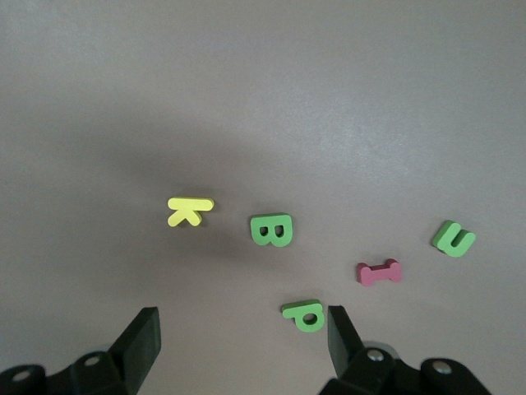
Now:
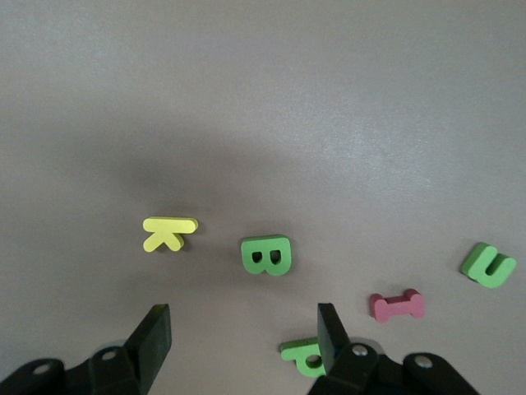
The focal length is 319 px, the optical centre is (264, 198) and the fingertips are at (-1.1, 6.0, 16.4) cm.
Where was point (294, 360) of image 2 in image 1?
[293, 318]
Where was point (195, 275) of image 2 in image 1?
[211, 246]
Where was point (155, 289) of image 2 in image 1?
[177, 258]
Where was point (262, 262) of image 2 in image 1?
[268, 236]
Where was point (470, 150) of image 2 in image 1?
[441, 143]
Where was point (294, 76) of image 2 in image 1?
[297, 79]
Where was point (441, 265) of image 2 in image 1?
[416, 238]
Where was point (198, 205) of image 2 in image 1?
[213, 187]
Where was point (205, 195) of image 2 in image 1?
[220, 179]
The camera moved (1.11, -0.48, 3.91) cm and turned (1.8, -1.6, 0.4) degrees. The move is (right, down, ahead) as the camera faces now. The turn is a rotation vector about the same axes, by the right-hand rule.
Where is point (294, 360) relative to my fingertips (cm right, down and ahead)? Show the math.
Match in image 1: (293, 318)
Lens distortion: small
Corrected for the turn = (293, 318) rotated by (-1.8, 1.6, -0.4) degrees = (303, 330)
Disparity in y = 330 - 360 = -30 px
Pixels from centre = 330 - 198 = 132 px
Depth = (focal length * move down - pixels from centre * move ahead) / disparity = (319 * (-0.48) - 132 * 3.91) / (-30) = (-153.12 - 516.12) / (-30) = -669.24 / (-30) = 22.3 cm
Right of the camera = (x - centre x) * depth / focal length = (294 - 264) * 22.3 / 319 = 2.1 cm
Down from the camera = (y - centre y) * depth / focal length = (360 - 198) * 22.3 / 319 = 11.3 cm
Offset = (right, down, depth) - fingertips = (2.1, 11.3, 22.3) - (-1.1, 6.0, 16.4) = (3.2, 5.3, 5.9) cm
Would the fingertips close on that exact spot? no
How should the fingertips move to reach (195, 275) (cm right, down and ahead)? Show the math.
Match in image 1: (211, 246)
Lens distortion: small
Corrected for the turn = (211, 246) rotated by (-1.8, 1.6, -0.4) degrees = (220, 256)
Disparity in x = 220 - 195 = 25 px
Pixels from centre = 220 - 264 = -44 px
Depth = (focal length * move right - pixels from centre * move ahead) / disparity = (319 * 1.11 - (-44) * 3.91) / 25 = (354.09 - (-172.04)) / 25 = 526.13 / 25 = 21.0 cm
Right of the camera = (x - centre x) * depth / focal length = (195 - 264) * 21.0 / 319 = -4.5 cm
Down from the camera = (y - centre y) * depth / focal length = (275 - 198) * 21.0 / 319 = 5.1 cm
Offset = (right, down, depth) - fingertips = (-4.5, 5.1, 21.0) - (-1.1, 6.0, 16.4) = (-3.4, -0.9, 4.6) cm
Would the fingertips close on that exact spot? no
